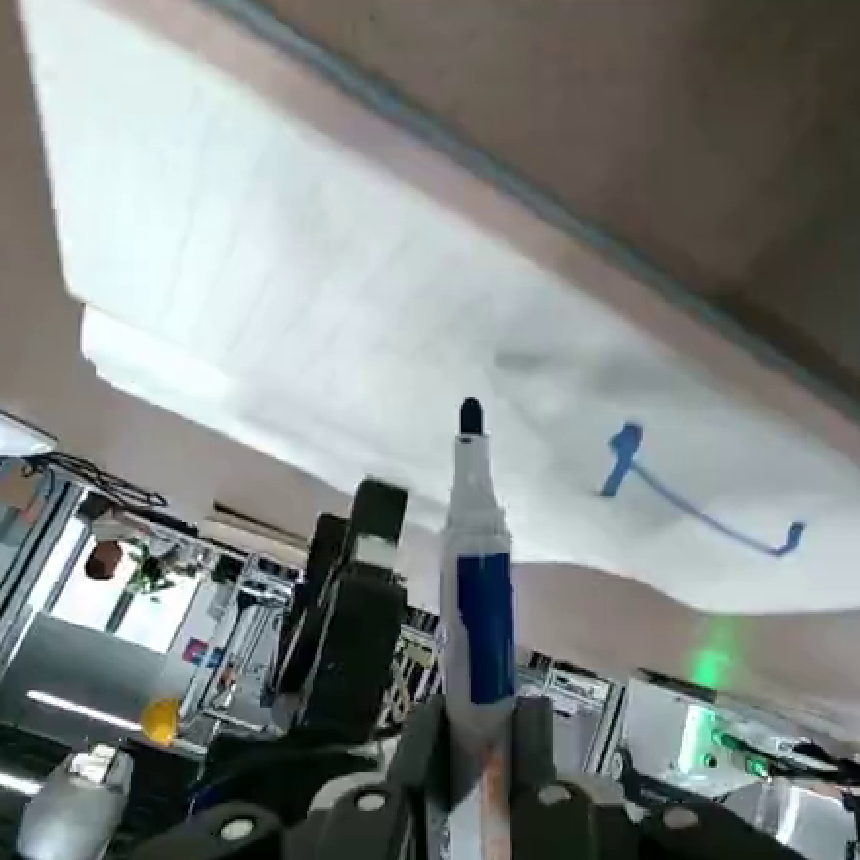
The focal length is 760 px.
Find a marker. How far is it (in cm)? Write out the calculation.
Location: (475, 581)
Endpoints: (440, 663), (515, 663)
Apparent size = 515 - 440 = 75 px
Real size ≈ 1.4 cm
Distance = focal length * real size / apparent size = 760 * 1.4 / 75 = 14.2 cm
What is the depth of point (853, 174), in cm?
8.7
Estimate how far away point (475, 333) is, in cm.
14.4
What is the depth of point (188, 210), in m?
0.138
